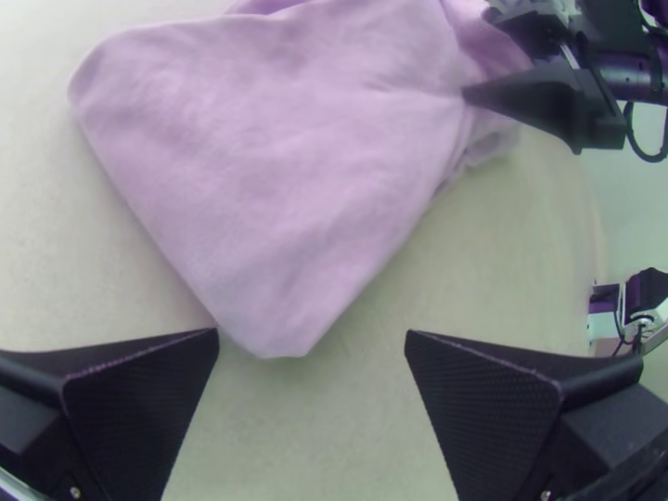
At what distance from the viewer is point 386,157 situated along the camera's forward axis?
0.410ft

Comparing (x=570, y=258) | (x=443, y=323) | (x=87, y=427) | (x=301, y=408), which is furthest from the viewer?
(x=570, y=258)

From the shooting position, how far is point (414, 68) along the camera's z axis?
145mm

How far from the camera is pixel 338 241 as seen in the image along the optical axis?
110 millimetres

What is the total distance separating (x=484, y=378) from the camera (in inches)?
2.55

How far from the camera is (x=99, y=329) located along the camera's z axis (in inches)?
3.25

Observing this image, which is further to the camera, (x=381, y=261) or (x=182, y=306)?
(x=381, y=261)

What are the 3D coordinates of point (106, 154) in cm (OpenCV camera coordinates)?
(-7.7, -3.3, 8.5)

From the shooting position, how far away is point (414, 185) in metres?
0.129

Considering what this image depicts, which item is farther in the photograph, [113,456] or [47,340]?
[47,340]

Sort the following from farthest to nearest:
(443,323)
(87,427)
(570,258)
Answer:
(570,258) > (443,323) > (87,427)

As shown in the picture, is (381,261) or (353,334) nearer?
(381,261)

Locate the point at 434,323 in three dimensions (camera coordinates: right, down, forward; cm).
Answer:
(5.7, 4.1, 17.2)

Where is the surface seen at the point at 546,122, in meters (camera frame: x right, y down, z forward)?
(0.135, -0.080, 0.157)

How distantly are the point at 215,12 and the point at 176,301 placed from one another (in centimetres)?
15.0

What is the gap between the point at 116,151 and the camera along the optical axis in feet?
0.272

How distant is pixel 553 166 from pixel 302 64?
15.10 inches

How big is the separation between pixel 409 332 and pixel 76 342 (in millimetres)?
116

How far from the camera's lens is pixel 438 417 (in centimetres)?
8.5

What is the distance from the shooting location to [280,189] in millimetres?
103

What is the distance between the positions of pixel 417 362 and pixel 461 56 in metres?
0.183

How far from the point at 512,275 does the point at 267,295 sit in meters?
0.211

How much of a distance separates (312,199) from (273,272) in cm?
2.8
